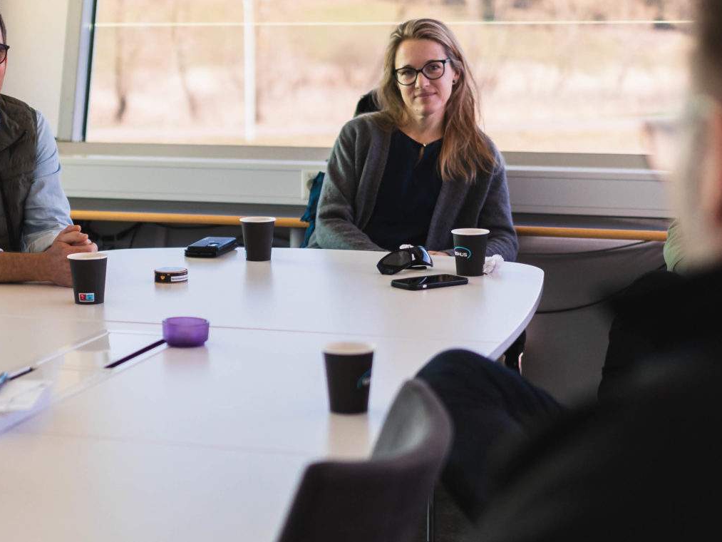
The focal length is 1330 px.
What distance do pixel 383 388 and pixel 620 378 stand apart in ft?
4.39

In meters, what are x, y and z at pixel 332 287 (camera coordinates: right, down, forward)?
(-0.07, 0.04, 3.06)

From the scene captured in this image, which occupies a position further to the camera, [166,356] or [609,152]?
[609,152]

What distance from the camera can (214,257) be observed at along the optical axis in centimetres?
350

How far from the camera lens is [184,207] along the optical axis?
5146 millimetres

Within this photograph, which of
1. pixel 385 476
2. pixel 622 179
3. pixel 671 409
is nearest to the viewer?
pixel 671 409

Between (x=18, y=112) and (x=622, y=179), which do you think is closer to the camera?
(x=18, y=112)

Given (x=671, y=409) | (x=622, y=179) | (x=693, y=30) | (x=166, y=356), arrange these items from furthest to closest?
(x=622, y=179)
(x=166, y=356)
(x=693, y=30)
(x=671, y=409)

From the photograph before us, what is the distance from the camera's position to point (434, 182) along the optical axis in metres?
4.15

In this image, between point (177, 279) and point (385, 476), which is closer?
point (385, 476)

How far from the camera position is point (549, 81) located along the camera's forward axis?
5.08 m

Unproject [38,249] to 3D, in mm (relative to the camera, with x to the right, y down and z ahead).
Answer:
(-861, -58, 3486)

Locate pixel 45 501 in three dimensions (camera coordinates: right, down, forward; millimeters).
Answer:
(-372, 273, 1542)

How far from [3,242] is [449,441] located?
7.78 ft

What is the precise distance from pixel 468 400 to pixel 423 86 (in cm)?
236

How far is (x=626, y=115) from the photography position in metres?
5.05

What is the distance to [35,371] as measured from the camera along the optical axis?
7.16 feet

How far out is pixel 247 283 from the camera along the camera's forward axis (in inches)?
123

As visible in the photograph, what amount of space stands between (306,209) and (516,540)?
3.71 meters

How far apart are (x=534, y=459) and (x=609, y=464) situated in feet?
0.34

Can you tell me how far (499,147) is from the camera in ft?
16.6

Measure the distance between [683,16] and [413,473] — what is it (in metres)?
0.60

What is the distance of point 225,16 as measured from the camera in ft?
17.6
